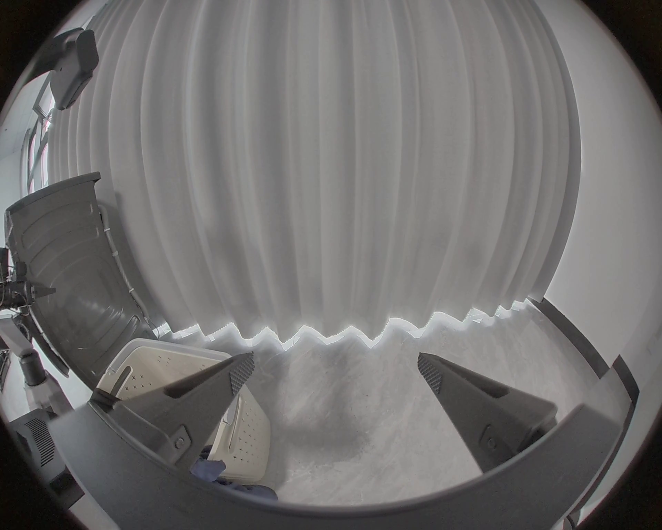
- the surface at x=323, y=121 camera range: 39.3 cm
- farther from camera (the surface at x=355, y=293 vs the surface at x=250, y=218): The surface at x=355, y=293
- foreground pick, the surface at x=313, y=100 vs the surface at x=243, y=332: The surface at x=313, y=100
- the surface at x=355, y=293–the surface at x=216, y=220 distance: 55.4 cm
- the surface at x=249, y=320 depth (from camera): 71.2 cm
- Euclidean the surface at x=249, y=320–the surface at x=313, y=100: 81.7 cm
